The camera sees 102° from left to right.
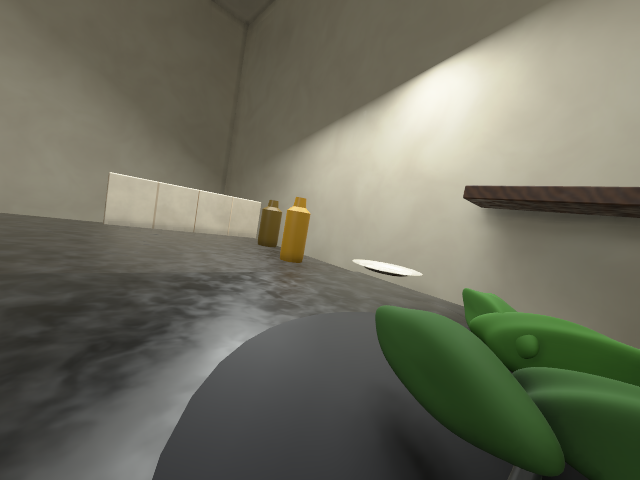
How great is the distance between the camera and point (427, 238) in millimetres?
1302

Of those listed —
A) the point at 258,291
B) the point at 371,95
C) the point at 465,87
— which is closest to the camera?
the point at 258,291

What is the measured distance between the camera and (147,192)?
3.875 ft

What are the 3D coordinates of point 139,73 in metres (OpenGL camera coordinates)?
(-1.762, 1.626, -2.533)

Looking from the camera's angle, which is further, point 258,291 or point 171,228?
point 171,228

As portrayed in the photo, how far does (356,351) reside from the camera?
0.247m

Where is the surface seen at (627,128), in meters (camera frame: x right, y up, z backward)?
(1.000, 0.363, -0.843)

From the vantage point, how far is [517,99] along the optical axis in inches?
42.11

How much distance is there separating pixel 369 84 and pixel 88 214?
8.984ft

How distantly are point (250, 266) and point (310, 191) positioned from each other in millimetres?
1333

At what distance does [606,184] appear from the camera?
0.868m

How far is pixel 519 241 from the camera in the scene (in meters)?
1.028

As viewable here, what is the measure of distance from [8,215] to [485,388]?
1430mm

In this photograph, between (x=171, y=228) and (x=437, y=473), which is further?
(x=171, y=228)

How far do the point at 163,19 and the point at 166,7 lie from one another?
123 millimetres

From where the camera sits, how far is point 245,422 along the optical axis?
0.468ft

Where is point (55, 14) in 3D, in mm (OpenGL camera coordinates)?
(-2164, 1845, -2122)

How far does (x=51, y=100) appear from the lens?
218.5 cm

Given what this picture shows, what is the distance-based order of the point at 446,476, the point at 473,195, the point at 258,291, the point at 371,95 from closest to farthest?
the point at 446,476 → the point at 258,291 → the point at 473,195 → the point at 371,95

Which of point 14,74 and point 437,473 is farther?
point 14,74

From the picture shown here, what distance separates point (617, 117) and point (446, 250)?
703 millimetres

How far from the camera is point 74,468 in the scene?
10.8cm

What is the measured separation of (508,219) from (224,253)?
112.0 cm
